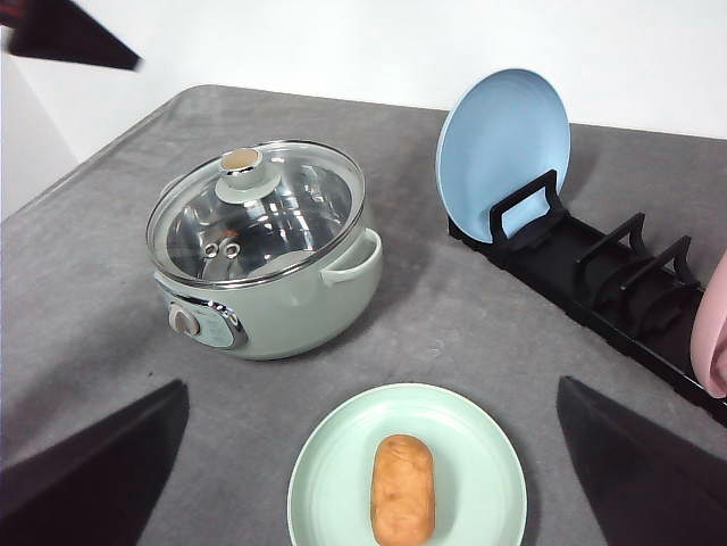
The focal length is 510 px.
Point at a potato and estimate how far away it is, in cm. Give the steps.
Location: (402, 486)
Edge pixels: (372, 490), (434, 490)
Size in the image = 434 - 372 = 62 px
Real size ≈ 5.0 cm
Distance from the camera = focal length * real size / size in the image = 510 * 5.0 / 62 = 41.1 cm
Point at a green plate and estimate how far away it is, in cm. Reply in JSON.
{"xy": [329, 479], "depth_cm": 46.6}
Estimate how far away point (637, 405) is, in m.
0.481
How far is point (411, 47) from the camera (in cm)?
86.3
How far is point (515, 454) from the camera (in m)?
0.441
